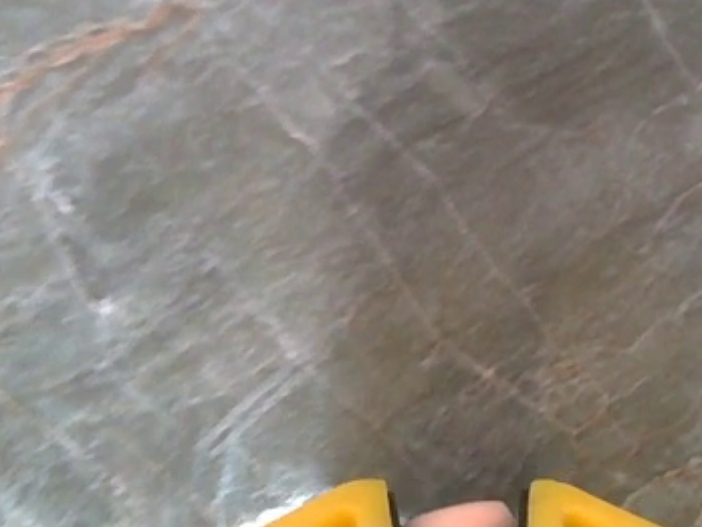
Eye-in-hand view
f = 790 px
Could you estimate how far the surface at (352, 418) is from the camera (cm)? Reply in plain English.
The surface at (352, 418) has a depth from the camera of 10.0 centimetres.
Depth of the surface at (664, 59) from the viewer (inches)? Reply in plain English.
Along the camera's viewing axis, the surface at (664, 59) is 3.1 inches out.
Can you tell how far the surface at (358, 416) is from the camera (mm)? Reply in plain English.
Looking through the camera, the surface at (358, 416) is about 100 millimetres away.
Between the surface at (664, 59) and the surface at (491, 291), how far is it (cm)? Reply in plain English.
The distance of the surface at (491, 291) from the surface at (664, 59) is about 3.2 centimetres.
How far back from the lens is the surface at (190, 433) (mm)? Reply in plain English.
The range from the camera to the surface at (190, 433) is 106 millimetres.
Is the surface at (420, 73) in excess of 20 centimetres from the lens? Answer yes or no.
no
